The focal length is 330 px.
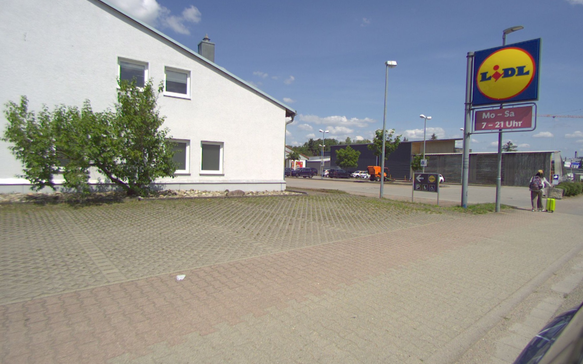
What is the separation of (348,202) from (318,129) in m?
31.8

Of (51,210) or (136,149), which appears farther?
(136,149)

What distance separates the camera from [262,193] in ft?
45.8

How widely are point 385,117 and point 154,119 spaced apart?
31.1 ft

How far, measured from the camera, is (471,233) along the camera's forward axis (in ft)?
24.9

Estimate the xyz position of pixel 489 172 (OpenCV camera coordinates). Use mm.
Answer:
(31501, -1495, 52848)

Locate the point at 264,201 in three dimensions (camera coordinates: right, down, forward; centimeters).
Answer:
(-93, 64, 1110)

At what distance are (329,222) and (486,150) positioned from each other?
57.3 metres

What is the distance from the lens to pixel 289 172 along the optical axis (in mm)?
51431

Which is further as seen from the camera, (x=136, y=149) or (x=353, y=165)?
(x=353, y=165)

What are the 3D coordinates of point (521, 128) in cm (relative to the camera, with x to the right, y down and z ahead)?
(778, -176, 1122)

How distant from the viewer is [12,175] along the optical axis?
10059 mm

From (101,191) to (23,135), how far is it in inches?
136

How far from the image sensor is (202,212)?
27.5 feet

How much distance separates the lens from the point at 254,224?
739 cm

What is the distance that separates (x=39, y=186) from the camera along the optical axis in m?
8.53

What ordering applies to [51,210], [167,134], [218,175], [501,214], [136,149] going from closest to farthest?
[51,210], [136,149], [501,214], [167,134], [218,175]

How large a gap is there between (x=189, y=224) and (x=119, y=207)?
2.76 meters

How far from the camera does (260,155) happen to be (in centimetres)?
1524

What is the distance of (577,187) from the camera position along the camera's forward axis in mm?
22942

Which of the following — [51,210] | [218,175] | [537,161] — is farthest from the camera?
[537,161]

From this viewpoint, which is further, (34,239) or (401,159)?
(401,159)

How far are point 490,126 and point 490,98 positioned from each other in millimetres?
966
